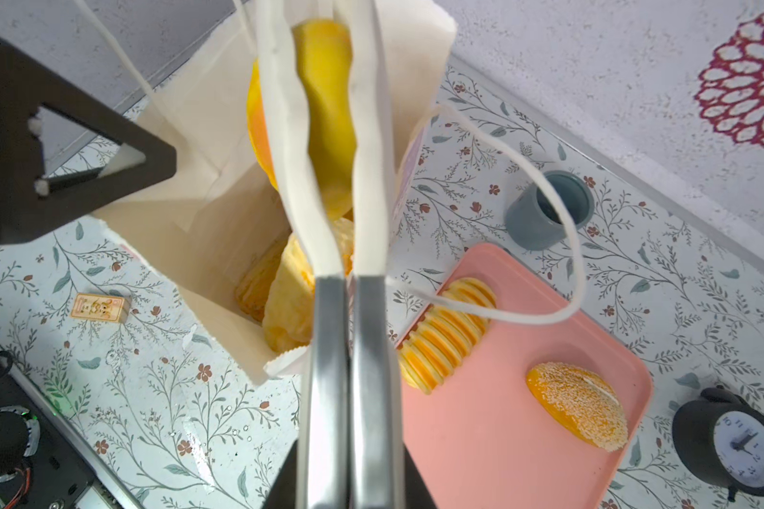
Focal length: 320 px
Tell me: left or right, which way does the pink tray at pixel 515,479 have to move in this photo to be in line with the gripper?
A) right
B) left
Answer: B
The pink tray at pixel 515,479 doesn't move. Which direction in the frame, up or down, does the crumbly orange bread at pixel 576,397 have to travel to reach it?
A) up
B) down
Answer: B
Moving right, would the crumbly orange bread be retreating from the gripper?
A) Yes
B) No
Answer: A
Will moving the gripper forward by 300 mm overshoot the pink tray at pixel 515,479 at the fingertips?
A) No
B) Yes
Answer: B
